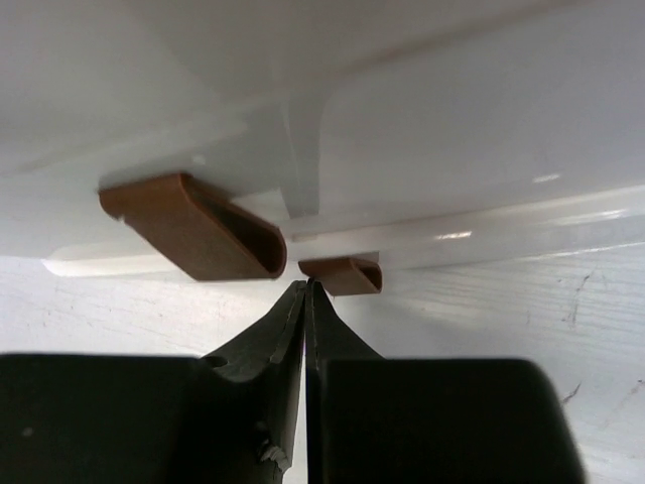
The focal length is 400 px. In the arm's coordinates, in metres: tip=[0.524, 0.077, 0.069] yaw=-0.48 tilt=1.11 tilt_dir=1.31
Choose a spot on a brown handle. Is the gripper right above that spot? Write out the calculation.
Brown handle: pixel (343, 274)
Spot straight below the gripper: (306, 291)
Error right in the image ≈ 0.014 m
Error up in the image ≈ 0.006 m
Image right, in the arm's axes = (cos(yaw), sin(yaw)) = (cos(-0.48), sin(-0.48)) = (0.887, -0.462)
Image up, in the arm's axes = (-sin(yaw), cos(yaw)) = (0.462, 0.887)
Move = error right × image right + error up × image up = 0.014 × (0.887, -0.462) + 0.006 × (0.462, 0.887) = (0.015, -0.001) m
Target = tip + move = (0.524, 0.077) + (0.015, -0.001) = (0.539, 0.076) m
Length of the move = √(0.015² + (-0.001)²) = 0.015 m
Lined up (within 0.02 m)? 0.015 < 0.02, so yes
